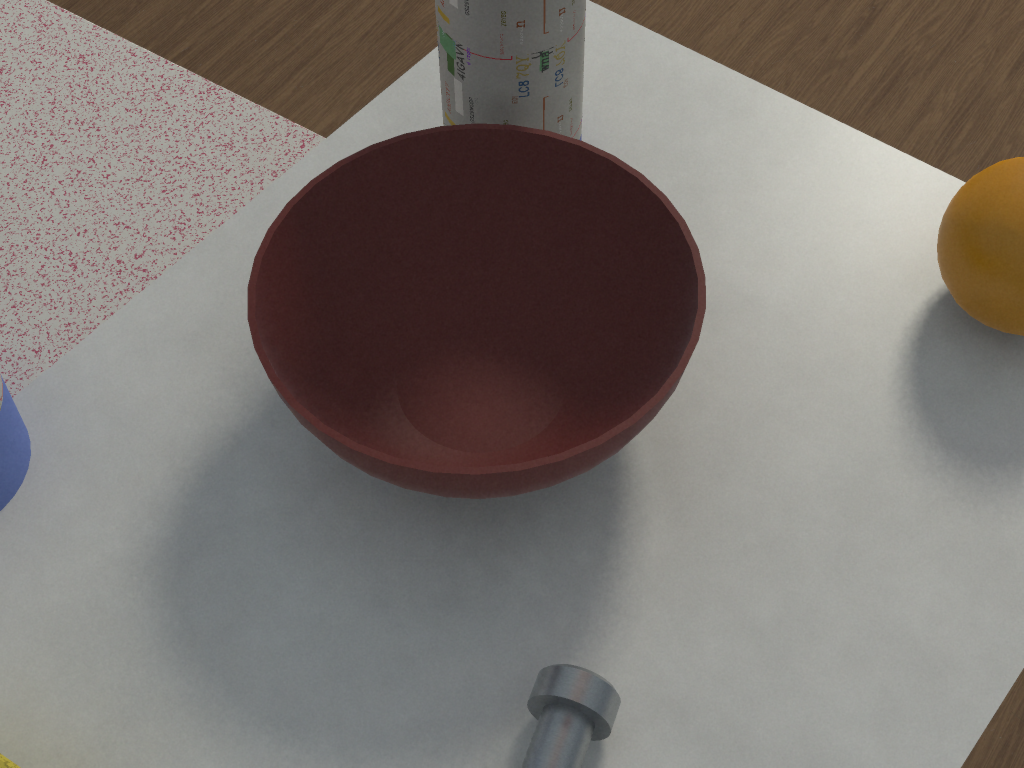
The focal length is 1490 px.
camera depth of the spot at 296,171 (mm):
707
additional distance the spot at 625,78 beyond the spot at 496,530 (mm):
156
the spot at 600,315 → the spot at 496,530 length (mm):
108
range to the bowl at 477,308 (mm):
648
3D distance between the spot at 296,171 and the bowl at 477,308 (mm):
125
